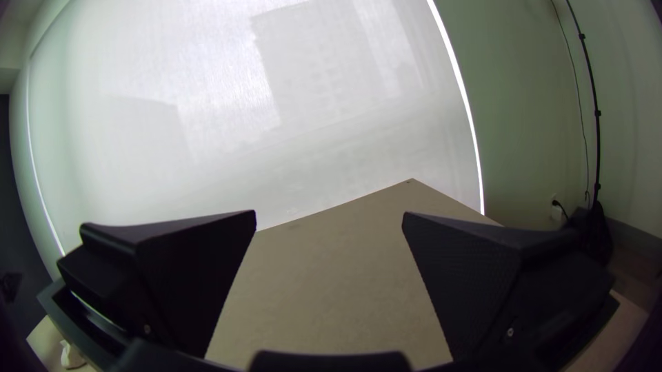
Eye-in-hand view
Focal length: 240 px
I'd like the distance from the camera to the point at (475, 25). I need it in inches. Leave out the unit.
19.5
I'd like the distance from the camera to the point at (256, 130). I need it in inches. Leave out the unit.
22.2
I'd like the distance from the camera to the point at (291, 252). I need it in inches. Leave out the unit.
16.0
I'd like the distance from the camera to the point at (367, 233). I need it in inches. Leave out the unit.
15.4
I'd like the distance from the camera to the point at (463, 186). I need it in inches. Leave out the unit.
26.2
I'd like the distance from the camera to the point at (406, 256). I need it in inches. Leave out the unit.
11.6
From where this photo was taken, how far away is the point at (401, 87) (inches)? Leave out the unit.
23.5
